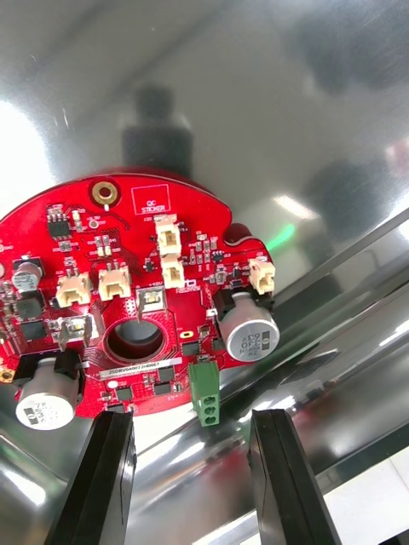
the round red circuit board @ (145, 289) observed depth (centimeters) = 9.8
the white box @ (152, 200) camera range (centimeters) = 8.7
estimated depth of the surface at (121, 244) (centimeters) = 9.1
